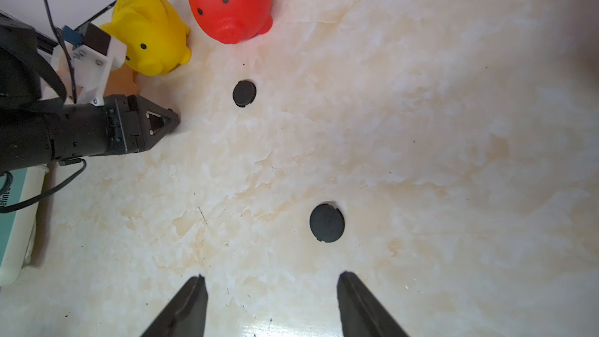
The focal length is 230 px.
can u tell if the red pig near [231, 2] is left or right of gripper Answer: Hmm, left.
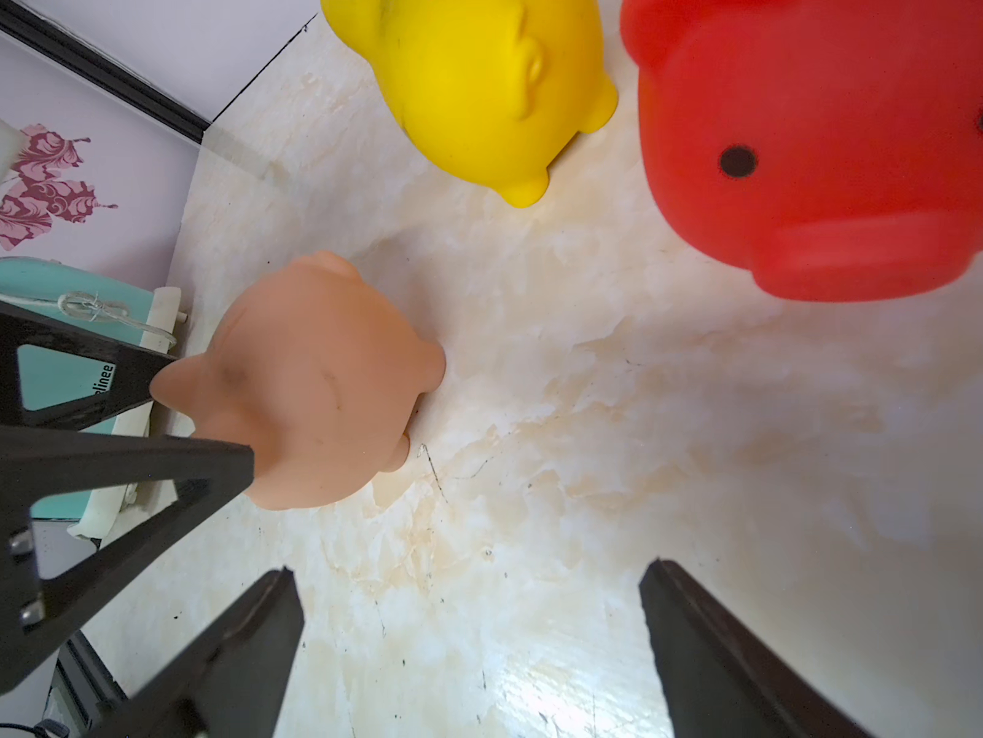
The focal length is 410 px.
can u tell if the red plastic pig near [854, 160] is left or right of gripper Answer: Hmm, right.
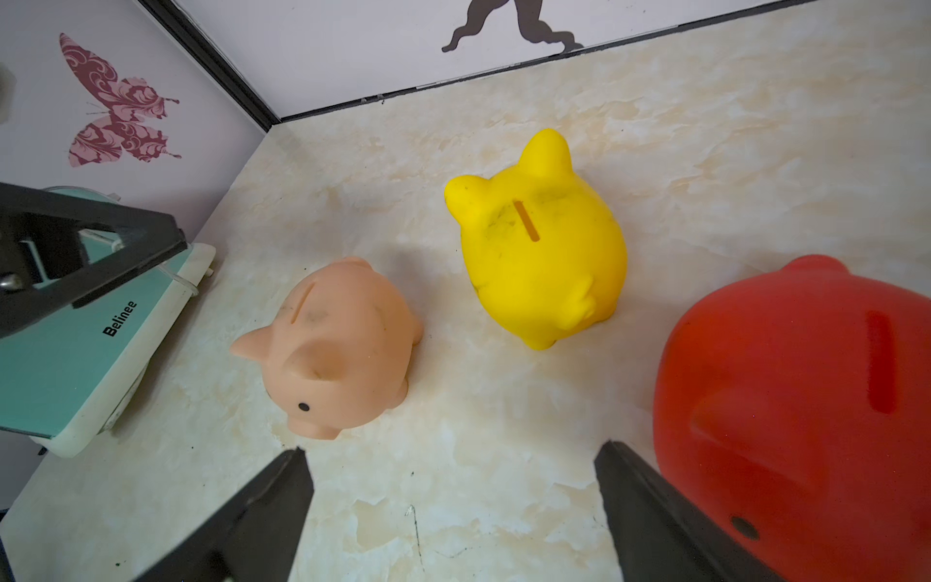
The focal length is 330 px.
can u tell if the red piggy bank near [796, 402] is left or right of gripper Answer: Hmm, right.
